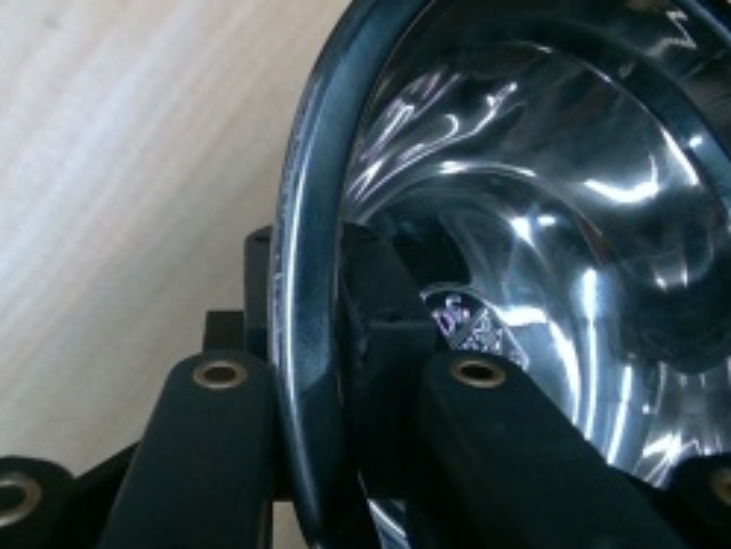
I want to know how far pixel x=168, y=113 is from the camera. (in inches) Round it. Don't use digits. seven inches
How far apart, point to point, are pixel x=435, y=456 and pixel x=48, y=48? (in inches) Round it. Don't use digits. six inches
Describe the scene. A black gripper is at the rim of a shiny metal bowl, with one finger outside the bowl and the other inside it. The bowl's interior has bright, swirling reflections, and a small printed mark or label shows near the gripper. A pale, wood-like surface lies behind it.
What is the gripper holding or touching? The rim of a shiny metal bowl
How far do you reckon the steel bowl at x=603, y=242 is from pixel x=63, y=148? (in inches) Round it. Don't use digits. six inches
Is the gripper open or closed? Partly closed, around a rim
